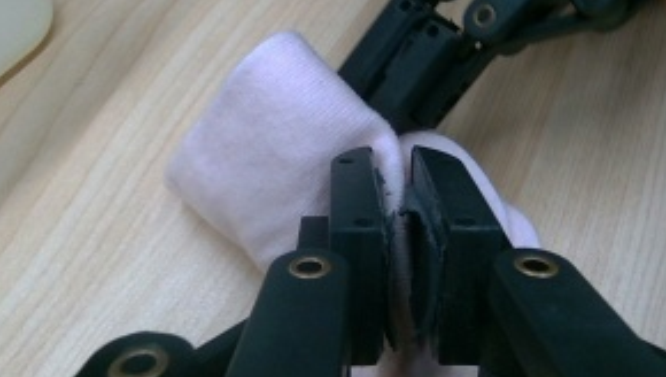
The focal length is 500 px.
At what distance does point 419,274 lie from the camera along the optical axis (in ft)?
0.273

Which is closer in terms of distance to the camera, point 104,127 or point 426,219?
point 426,219

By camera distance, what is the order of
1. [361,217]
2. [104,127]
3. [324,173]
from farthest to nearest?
1. [104,127]
2. [324,173]
3. [361,217]

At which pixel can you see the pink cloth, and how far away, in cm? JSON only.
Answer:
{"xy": [297, 157], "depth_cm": 9.5}

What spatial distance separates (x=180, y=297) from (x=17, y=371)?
0.142 ft

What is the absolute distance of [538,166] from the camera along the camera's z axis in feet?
0.480

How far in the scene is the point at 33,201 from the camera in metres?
0.155

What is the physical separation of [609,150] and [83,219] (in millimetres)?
159

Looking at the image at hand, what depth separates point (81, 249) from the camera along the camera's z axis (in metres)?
0.145

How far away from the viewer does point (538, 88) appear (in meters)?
0.162

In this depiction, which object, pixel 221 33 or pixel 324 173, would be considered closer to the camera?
pixel 324 173

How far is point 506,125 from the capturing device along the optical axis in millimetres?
155

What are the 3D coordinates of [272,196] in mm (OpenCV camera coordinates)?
(-12, 2, 100)

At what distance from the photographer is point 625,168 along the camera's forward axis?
14.4 cm

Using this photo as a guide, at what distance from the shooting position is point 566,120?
0.154 meters

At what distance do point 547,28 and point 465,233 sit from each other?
0.201ft

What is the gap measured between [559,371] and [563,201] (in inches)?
3.94

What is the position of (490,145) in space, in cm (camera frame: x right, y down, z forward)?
(4.8, -1.3, 15.2)
